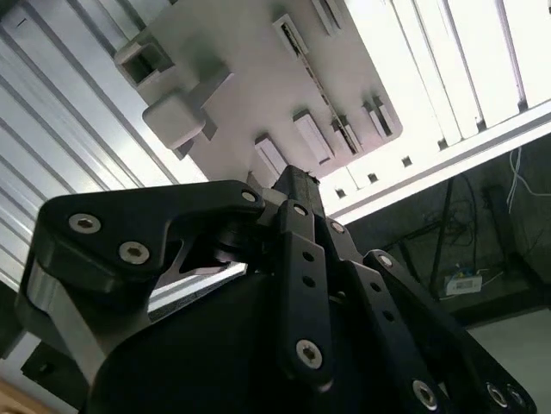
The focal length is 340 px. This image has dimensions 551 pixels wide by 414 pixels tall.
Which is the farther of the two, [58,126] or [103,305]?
[58,126]

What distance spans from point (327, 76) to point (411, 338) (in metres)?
0.288

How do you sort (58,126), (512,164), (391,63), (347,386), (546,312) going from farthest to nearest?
(546,312) → (512,164) → (58,126) → (391,63) → (347,386)

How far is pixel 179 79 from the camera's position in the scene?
13.03 inches

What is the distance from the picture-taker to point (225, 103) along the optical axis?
1.117ft

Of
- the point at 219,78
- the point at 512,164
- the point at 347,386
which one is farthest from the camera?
the point at 512,164

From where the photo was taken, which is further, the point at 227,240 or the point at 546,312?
the point at 546,312

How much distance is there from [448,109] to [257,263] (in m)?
0.317

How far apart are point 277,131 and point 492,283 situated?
1598 mm

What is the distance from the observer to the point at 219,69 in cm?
31.7

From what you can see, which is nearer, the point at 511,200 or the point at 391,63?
the point at 391,63

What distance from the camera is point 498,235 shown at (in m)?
1.402

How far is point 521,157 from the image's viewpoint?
4.060 ft

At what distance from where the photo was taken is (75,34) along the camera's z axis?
319 mm

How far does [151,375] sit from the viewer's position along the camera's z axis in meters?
0.055

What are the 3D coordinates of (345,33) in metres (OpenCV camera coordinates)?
(0.064, -0.153, 0.302)

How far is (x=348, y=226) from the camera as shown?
1408 mm

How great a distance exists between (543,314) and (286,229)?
1697 mm

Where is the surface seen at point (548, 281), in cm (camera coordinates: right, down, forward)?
(124.8, 34.7, 153.2)

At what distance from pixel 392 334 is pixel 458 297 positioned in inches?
70.00

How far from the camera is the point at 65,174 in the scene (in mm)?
401

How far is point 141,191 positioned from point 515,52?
36.6 cm

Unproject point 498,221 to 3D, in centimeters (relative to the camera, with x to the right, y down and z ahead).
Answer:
(90.1, 6.4, 135.3)
